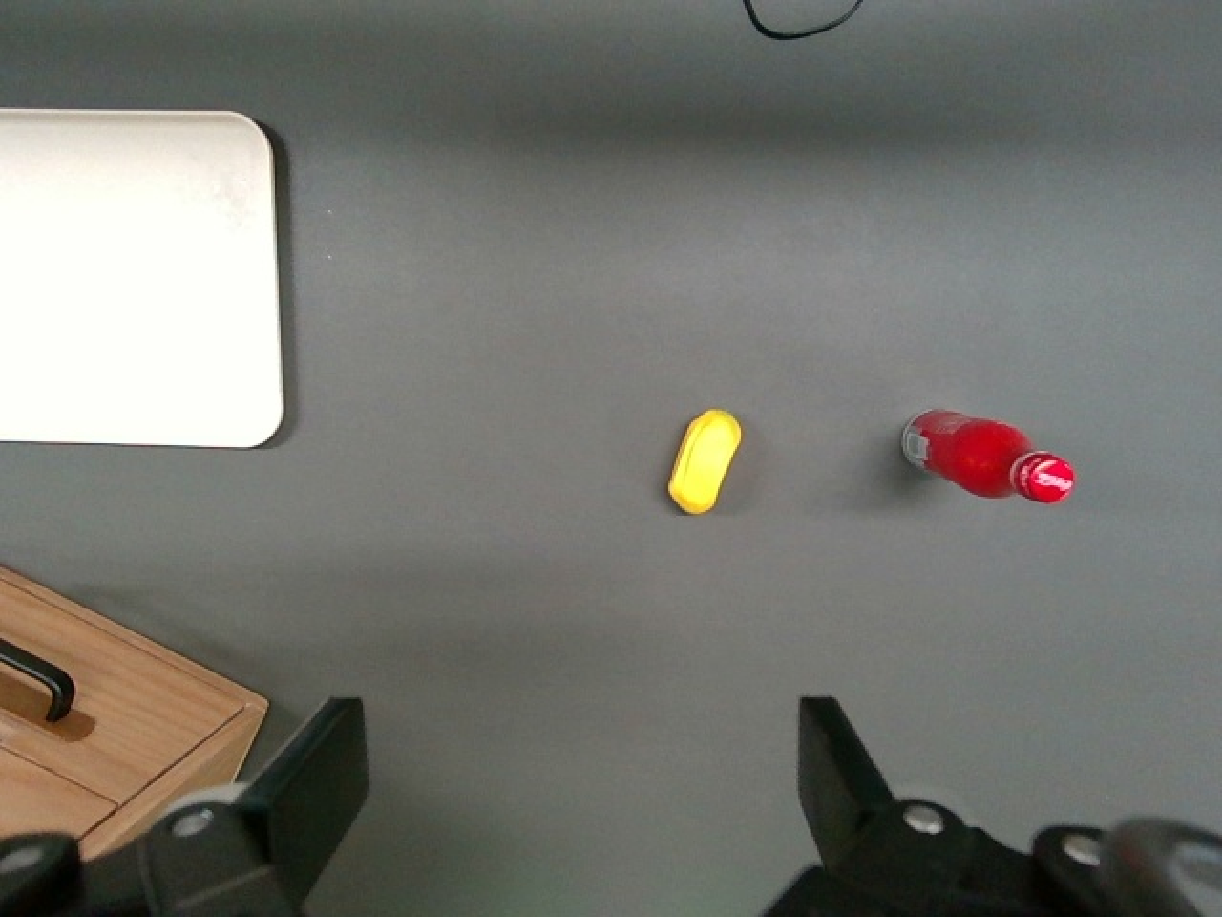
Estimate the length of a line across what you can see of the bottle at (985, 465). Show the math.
Actual size ≈ 4.9 cm
Endpoints: (975, 494), (1002, 422)
Apparent size = sqrt((1002 - 975)^2 + (494 - 422)^2) = 77 px
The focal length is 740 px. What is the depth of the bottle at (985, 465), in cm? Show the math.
Distance = focal length * actual size / apparent size = 740 * 4.9 / 77 = 47.1 cm
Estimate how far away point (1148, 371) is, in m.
0.584
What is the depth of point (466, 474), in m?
0.613
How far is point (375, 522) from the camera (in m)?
0.622
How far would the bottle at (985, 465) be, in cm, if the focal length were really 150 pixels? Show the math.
Distance = focal length * actual size / apparent size = 150 * 4.9 / 77 = 9.5 cm
